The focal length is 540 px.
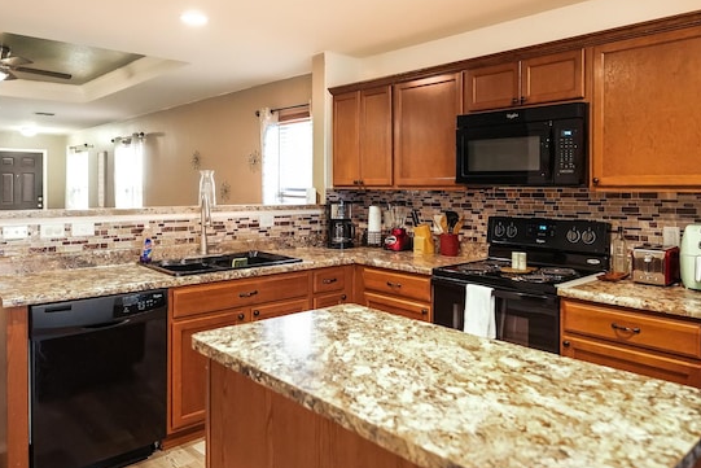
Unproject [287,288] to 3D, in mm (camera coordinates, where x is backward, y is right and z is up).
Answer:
(-3221, -379, -324)

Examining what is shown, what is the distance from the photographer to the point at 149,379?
267cm

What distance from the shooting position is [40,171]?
10036 mm

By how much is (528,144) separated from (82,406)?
2.53 m

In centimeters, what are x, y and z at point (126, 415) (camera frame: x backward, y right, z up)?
(-260, -108, -87)

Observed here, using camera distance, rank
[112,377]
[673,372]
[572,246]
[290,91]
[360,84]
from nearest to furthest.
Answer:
[673,372], [112,377], [572,246], [360,84], [290,91]

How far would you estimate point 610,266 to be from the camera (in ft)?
9.43

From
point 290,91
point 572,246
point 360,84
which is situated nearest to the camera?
point 572,246

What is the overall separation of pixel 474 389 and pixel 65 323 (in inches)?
76.9

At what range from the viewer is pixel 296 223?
13.1 ft

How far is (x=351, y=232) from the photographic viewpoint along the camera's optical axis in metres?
4.08

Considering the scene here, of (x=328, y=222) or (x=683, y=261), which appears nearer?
(x=683, y=261)

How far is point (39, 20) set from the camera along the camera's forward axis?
3202 millimetres

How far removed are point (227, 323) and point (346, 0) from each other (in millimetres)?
1880

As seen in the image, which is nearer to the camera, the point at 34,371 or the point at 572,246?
the point at 34,371

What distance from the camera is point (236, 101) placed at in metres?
5.49

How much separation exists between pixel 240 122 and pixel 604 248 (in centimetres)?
376

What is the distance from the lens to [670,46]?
2.35 meters

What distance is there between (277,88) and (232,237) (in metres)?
1.91

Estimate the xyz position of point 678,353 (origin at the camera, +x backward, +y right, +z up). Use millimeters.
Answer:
(-2122, 1295, -471)

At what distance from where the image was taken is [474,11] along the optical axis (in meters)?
3.08

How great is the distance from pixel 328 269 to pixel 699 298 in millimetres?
1999

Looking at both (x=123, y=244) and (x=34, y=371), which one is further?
(x=123, y=244)
